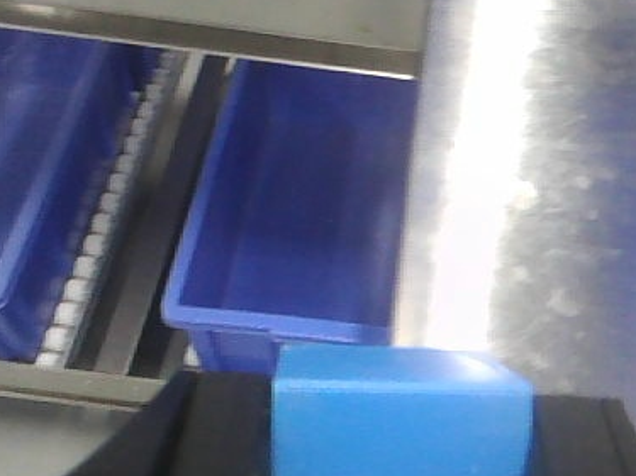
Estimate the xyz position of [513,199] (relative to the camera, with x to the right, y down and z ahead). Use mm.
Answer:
(96, -19, 406)

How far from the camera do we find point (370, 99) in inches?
47.75

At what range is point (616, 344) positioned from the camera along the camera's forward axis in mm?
344

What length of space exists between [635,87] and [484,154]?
113 millimetres

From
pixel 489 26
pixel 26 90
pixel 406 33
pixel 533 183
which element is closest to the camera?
pixel 533 183

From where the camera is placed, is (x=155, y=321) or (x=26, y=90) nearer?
(x=155, y=321)

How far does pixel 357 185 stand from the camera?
116.1cm

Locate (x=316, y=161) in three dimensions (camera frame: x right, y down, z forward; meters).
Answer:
(0.000, -0.108, 1.195)

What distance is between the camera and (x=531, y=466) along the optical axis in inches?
4.04

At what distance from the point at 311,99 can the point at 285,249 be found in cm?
26.3

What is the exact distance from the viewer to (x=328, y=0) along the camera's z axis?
23.69 inches

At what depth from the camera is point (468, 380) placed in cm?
10.5

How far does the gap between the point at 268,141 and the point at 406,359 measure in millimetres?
1103

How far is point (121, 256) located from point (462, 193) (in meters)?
0.81

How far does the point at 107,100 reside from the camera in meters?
1.15

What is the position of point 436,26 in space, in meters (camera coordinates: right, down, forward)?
(0.073, -0.129, 0.510)

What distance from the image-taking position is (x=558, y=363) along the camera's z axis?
336mm

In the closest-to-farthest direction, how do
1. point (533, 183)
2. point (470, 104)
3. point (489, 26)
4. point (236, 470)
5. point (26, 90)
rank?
1. point (236, 470)
2. point (533, 183)
3. point (470, 104)
4. point (489, 26)
5. point (26, 90)

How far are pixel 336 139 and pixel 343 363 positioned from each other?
3.706ft

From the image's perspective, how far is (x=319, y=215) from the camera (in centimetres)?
111.7

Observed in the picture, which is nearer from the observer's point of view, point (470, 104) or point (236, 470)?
point (236, 470)

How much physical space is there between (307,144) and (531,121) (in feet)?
2.57

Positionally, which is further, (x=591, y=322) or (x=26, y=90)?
(x=26, y=90)
